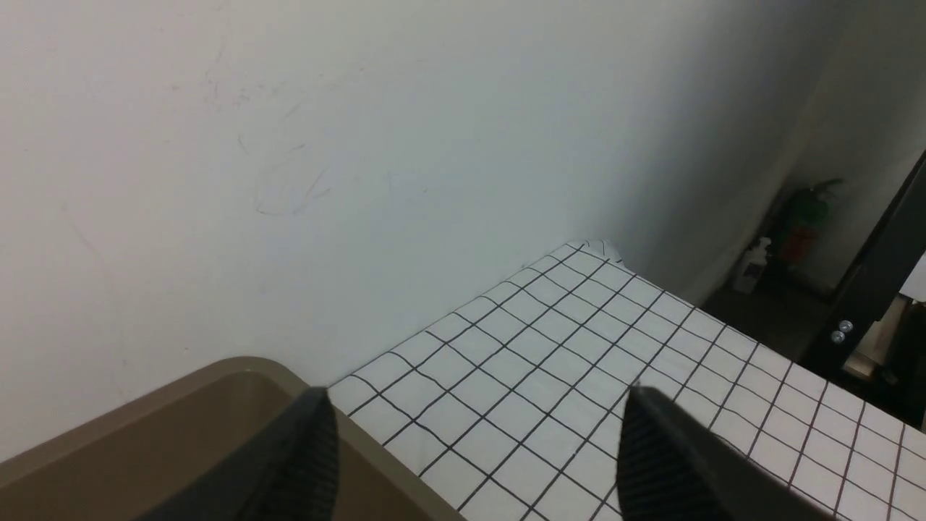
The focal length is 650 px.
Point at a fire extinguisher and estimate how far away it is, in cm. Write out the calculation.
Location: (796, 229)
Edge pixels: (778, 261), (823, 181)
Size in the image = sqrt((823 - 778)^2 + (261 - 181)^2) = 92 px
True size ≈ 31.8 cm
Distance from the camera = focal length * true size / size in the image = 650 * 31.8 / 92 = 224.7 cm
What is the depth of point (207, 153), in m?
0.362
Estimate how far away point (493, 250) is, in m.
0.743
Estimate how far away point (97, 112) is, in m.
0.300
